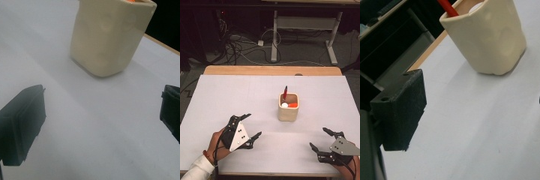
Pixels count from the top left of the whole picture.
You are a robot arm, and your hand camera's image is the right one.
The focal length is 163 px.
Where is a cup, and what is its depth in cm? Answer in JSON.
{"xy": [490, 35], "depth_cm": 20.2}
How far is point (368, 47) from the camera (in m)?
1.41
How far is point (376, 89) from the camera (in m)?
1.49
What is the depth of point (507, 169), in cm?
16.5
